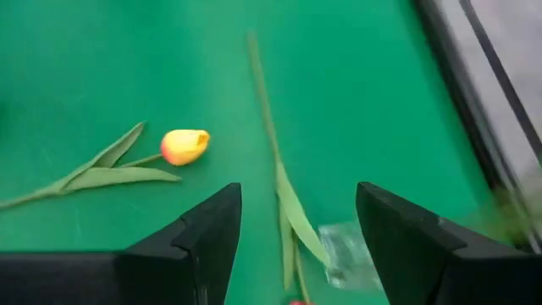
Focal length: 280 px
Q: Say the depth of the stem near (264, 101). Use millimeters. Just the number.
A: 296
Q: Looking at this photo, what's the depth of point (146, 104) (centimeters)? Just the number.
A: 27.7
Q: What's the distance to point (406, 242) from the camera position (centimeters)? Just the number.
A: 7.1
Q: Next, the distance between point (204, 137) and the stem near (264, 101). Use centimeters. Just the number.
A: 8.3
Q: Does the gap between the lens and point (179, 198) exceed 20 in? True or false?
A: False
